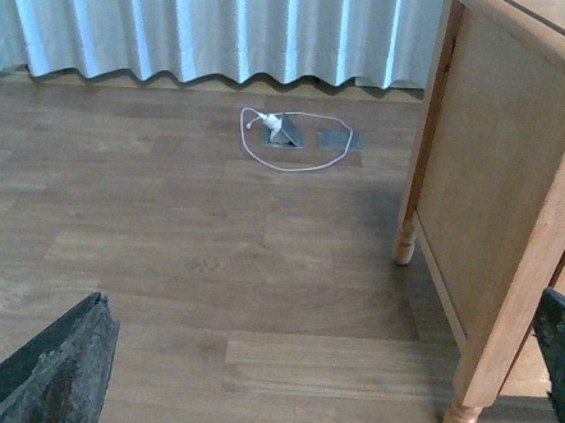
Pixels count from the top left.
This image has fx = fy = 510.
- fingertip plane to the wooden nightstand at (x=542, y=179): 12.4 in
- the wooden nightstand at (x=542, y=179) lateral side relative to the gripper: right
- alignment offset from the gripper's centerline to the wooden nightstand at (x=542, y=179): right 9.0 in, down 5.0 in
